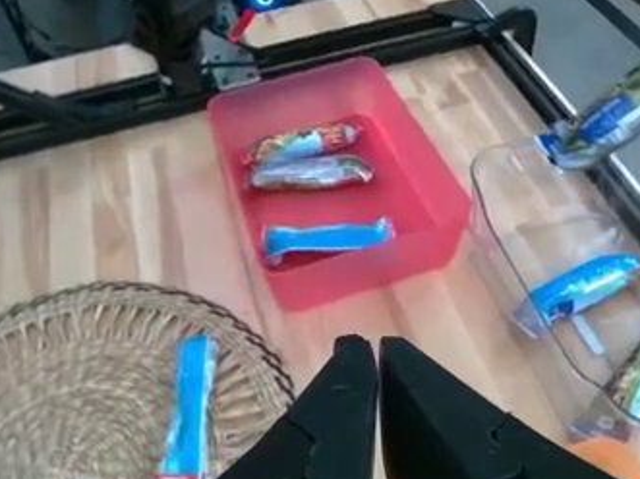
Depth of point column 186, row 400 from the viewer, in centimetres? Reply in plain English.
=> It's about 47.4 cm away.
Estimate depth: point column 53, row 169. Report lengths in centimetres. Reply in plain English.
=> I'd estimate 70.7 cm.
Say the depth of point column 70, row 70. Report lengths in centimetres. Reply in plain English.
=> Roughly 82.2 cm.
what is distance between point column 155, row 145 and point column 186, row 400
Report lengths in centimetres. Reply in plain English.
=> Roughly 34.3 cm in a straight line.
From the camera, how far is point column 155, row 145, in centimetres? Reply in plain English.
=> Around 71.6 cm.
